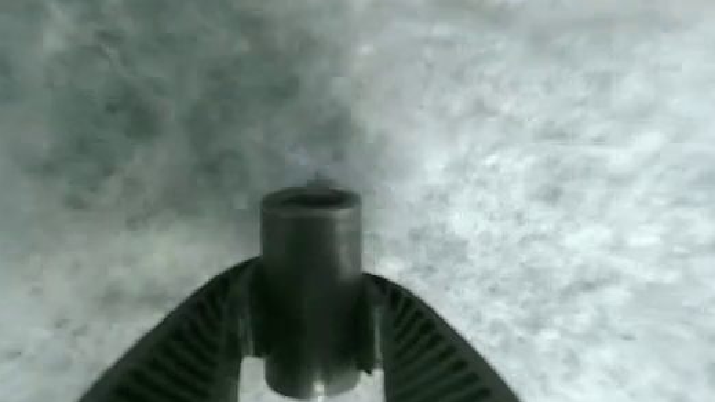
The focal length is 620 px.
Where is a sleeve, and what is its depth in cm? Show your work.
Location: (310, 241)
Opposite edges: (251, 290), (369, 290)
Size in pixels = 369 - 251 = 118 px
True size ≈ 2.2 cm
Depth = focal length × true size / size in pixels = 620 × 2.2 / 118 = 11.6 cm
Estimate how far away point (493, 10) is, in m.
0.132
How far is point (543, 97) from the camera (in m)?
0.135
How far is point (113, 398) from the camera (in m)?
0.086
